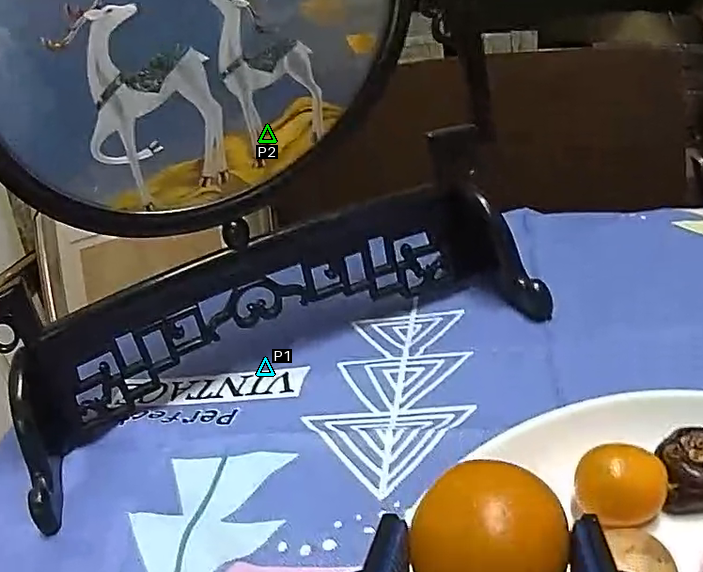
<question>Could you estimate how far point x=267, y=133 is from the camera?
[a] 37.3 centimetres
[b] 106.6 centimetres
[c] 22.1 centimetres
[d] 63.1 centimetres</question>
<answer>a</answer>
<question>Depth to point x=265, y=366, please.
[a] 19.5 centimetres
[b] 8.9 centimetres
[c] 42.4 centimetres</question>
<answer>c</answer>
